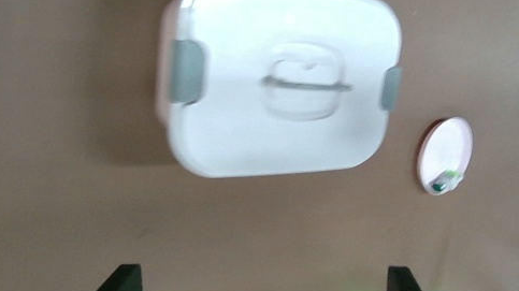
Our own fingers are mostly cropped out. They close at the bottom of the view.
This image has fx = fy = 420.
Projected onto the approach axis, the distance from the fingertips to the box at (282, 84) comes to 348 mm.
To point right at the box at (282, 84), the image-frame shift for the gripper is up.
